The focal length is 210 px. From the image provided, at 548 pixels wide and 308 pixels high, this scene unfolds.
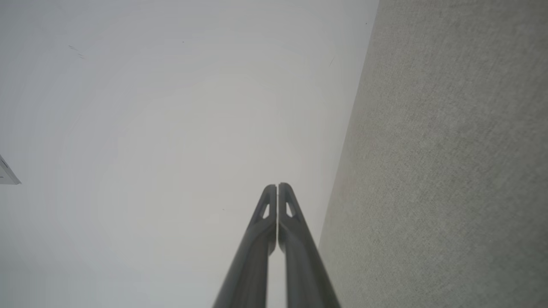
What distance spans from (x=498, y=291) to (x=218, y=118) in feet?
1.706

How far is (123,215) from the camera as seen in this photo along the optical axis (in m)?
0.625

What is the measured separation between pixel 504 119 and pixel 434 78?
2.85 inches

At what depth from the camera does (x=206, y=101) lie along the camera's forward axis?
50.7cm

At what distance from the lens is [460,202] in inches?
5.82

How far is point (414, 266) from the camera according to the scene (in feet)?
0.627

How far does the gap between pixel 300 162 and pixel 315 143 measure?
6.9 cm

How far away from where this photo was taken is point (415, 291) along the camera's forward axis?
18.9cm

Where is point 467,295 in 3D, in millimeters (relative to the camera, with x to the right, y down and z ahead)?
(135, 101, 138)

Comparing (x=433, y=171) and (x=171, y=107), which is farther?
(x=171, y=107)

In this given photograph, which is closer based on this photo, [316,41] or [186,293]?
[316,41]

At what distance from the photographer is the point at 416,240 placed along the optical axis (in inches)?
7.49

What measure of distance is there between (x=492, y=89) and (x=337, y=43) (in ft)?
1.410

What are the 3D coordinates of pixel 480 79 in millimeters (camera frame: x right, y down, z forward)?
(138, -48, 135)

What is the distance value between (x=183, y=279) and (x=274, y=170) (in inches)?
21.70

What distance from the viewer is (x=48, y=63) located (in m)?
0.441

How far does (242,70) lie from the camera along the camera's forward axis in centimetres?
49.4

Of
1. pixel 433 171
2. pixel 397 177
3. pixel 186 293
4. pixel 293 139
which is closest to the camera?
pixel 433 171

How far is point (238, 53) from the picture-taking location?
48.0 centimetres

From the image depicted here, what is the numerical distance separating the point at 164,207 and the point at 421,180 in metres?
0.652

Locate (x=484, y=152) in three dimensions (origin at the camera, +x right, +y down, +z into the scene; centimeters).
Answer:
(13.6, 0.1, 13.1)

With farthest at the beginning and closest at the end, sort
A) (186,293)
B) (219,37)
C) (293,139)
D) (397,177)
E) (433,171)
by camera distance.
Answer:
1. (186,293)
2. (293,139)
3. (219,37)
4. (397,177)
5. (433,171)

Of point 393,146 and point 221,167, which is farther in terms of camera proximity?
point 221,167
